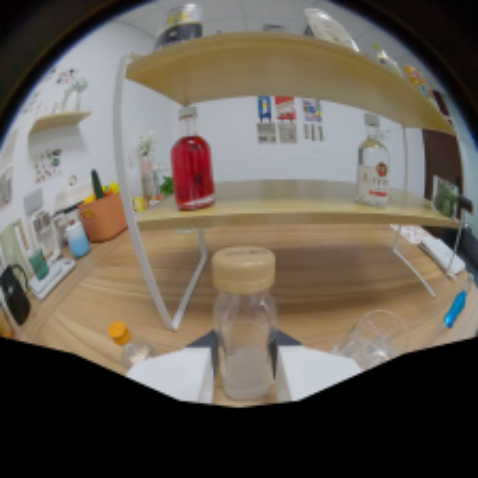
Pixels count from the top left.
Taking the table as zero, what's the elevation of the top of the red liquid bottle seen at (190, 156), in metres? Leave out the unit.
0.251
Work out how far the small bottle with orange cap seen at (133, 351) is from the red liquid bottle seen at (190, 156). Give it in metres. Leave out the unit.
0.171
